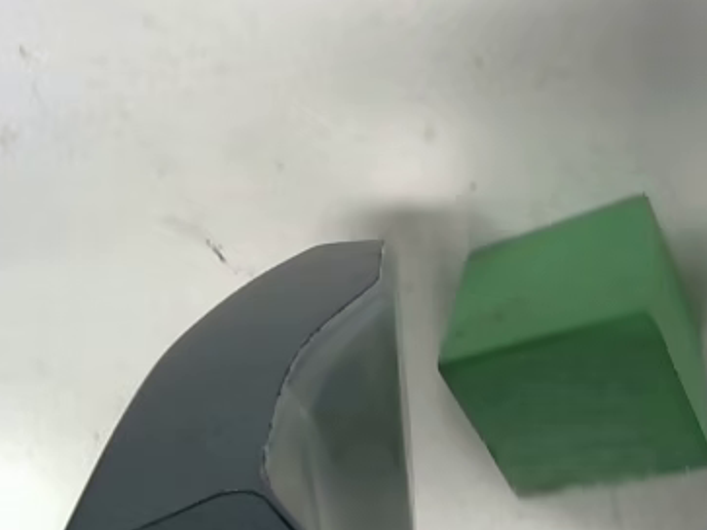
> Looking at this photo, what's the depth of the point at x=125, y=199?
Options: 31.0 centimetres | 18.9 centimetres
18.9 centimetres
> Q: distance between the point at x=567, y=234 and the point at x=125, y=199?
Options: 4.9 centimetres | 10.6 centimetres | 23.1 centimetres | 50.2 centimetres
10.6 centimetres
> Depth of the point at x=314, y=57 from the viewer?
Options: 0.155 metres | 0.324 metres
0.155 metres
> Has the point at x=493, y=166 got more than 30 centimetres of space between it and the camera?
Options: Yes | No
No
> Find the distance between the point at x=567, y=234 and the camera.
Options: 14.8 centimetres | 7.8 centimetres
14.8 centimetres
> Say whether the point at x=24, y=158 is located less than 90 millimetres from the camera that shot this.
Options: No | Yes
No
